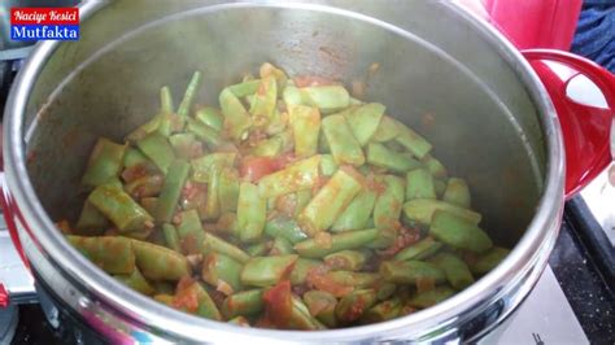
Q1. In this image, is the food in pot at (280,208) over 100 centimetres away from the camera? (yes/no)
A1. no

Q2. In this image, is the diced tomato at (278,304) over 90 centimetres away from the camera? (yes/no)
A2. no

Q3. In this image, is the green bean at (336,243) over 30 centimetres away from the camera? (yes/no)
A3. yes

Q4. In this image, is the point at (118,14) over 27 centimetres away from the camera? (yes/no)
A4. yes

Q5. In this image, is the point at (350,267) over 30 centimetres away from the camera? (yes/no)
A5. yes

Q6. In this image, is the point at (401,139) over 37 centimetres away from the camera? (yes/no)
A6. yes

